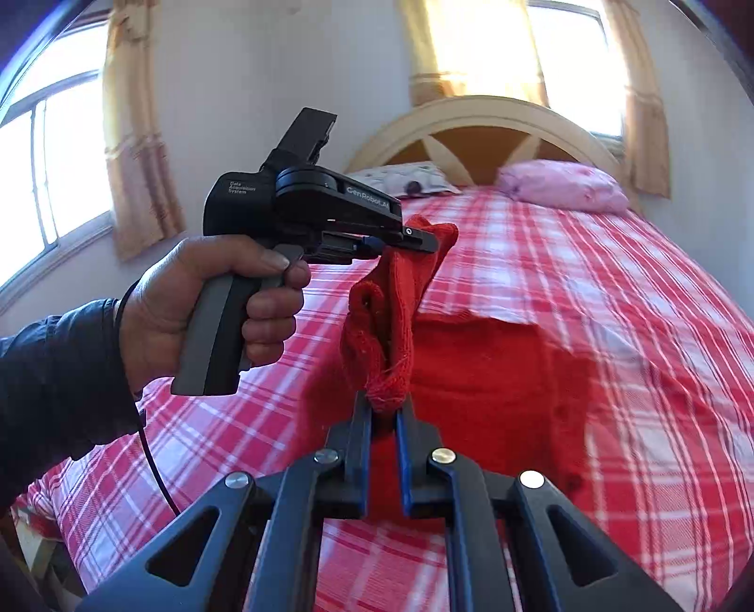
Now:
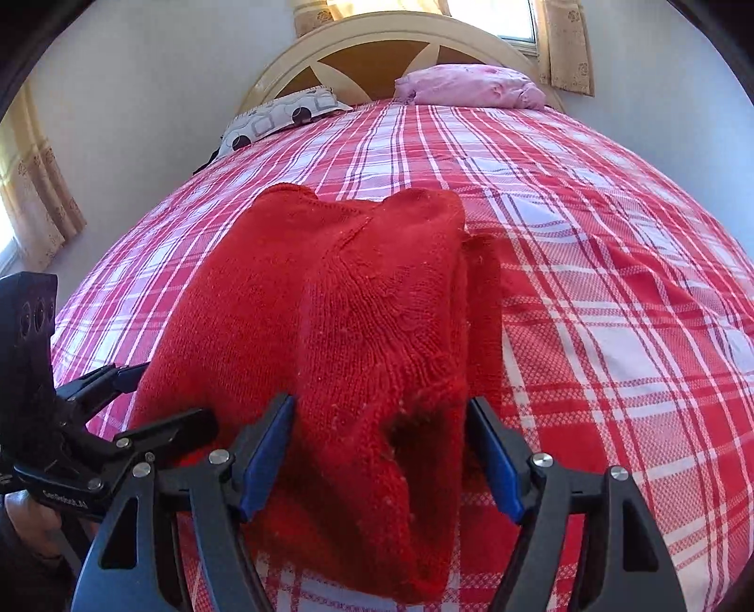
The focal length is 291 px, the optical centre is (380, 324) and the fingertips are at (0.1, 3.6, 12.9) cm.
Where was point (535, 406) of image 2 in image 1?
[601, 468]
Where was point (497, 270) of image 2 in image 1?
[587, 383]
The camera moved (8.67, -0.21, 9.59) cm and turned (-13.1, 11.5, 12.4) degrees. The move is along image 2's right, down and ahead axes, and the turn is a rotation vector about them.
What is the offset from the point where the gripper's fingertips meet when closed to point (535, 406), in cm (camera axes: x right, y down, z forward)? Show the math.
In image 1: (601, 468)
Lens distortion: too large to triangulate
Estimated depth ≈ 12.6 cm
Right of the camera ≈ 7.7 cm
Down from the camera ≈ 4.1 cm
From the fingertips = (right, down, depth) - fingertips = (7.7, 4.1, 12.6) - (0.1, 3.6, 12.9) = (7.6, 0.5, -0.3) cm
Between the fingers? no
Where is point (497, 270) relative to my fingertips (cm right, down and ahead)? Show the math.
In image 1: (587, 383)
Lens distortion: too large to triangulate
Estimated depth ≈ 18.0 cm
Right of the camera ≈ 7.8 cm
Down from the camera ≈ -3.6 cm
From the fingertips = (right, down, depth) - fingertips = (7.8, -3.6, 18.0) - (0.1, 3.6, 12.9) = (7.7, -7.2, 5.1) cm
Between the fingers? no
